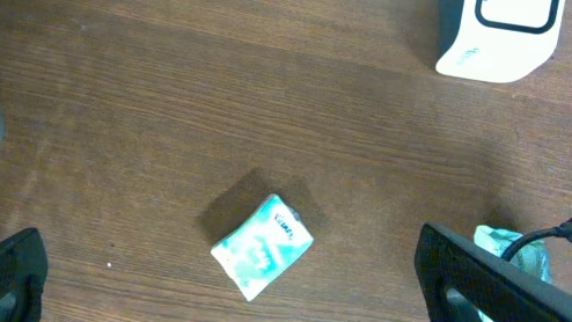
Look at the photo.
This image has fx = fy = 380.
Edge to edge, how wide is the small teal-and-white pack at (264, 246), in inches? Something like 2.0 inches.
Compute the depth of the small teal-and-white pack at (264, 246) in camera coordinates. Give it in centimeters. It's roughly 31.7 centimeters from the lens.
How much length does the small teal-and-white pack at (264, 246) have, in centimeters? Around 7.6 centimeters, longest side.
